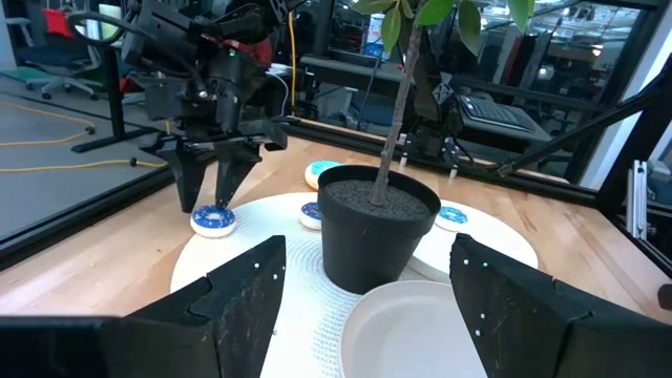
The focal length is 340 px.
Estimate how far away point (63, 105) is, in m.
3.175
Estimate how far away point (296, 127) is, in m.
0.803
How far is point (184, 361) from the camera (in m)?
0.047
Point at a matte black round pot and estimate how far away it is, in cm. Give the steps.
Location: (370, 242)
Edges: (321, 229), (429, 229)
Span in pixels = 429 − 321 = 108 px
Physical span ≈ 10.2 cm
Depth = focal length × physical span / span in pixels = 340 × 10.2 / 108 = 32.1 cm
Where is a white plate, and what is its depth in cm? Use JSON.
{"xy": [404, 339], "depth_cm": 29.4}
